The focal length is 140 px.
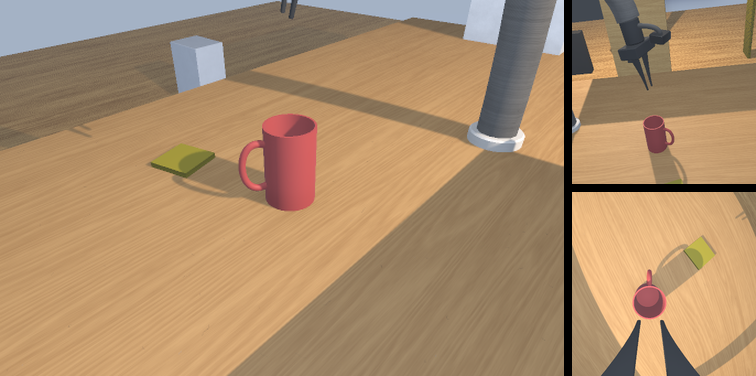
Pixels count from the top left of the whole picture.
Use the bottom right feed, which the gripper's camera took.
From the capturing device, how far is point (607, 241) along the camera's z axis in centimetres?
37.4

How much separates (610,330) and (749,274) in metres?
0.52

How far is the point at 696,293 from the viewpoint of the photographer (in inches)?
16.69

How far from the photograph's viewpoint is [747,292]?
457mm

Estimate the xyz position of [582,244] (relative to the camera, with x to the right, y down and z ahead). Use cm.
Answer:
(-24.8, -12.3, 36.1)

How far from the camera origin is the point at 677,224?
40.3 centimetres

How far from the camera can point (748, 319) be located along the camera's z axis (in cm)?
46.6

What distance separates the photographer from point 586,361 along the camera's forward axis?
0.38 m

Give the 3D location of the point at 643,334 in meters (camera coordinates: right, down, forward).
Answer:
(-0.062, 0.155, 0.406)

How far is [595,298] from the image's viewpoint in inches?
14.86

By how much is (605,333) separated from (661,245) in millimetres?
322

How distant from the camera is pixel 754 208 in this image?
4.336ft
